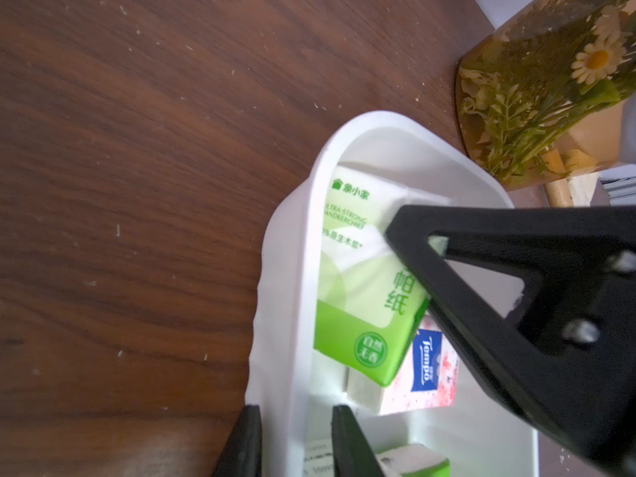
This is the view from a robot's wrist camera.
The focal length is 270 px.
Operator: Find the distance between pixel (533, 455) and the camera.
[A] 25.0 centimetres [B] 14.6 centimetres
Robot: [B] 14.6 centimetres
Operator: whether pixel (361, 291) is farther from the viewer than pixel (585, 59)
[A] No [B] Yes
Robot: [A] No
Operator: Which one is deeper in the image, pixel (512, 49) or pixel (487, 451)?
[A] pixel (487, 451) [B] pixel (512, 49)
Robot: [B] pixel (512, 49)
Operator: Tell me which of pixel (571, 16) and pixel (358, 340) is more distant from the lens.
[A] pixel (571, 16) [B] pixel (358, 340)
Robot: [A] pixel (571, 16)
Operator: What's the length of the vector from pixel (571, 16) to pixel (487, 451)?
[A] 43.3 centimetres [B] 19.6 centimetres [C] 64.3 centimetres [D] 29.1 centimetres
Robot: [D] 29.1 centimetres
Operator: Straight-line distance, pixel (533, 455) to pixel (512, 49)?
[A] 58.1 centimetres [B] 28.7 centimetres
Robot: [B] 28.7 centimetres
